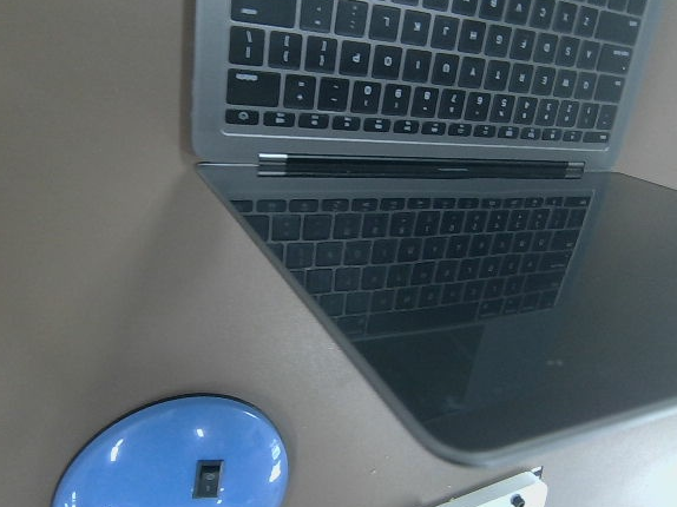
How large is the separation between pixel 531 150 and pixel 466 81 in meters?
0.07

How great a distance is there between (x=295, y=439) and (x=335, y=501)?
76 mm

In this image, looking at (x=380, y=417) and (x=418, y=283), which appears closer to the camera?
(x=418, y=283)

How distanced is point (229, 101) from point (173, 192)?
5.3 cm

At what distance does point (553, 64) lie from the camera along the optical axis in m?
0.34

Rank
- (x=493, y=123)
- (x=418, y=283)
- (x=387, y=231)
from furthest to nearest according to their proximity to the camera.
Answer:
(x=493, y=123)
(x=387, y=231)
(x=418, y=283)

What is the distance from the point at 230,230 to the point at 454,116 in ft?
0.47

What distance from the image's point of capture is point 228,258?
0.975 feet

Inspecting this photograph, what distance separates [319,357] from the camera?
351 mm

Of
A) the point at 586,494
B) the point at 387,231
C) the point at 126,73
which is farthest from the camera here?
the point at 586,494

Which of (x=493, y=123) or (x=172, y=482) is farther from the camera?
(x=493, y=123)

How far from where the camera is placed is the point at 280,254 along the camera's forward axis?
6.84 inches

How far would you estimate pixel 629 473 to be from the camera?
604mm

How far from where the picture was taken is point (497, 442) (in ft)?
0.33

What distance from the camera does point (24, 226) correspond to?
9.68 inches

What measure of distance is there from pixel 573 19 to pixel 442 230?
20.0cm

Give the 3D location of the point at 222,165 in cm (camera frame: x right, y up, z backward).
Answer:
(-5.7, 4.3, -26.9)

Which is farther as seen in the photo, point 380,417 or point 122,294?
point 380,417

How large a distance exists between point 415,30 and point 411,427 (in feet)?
0.79

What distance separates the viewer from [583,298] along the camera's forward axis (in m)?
0.17

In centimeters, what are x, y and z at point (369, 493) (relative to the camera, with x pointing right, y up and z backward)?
(2.4, -18.3, -42.0)

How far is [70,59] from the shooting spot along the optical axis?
231mm

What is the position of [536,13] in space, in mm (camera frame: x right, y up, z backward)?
(114, 139, -319)
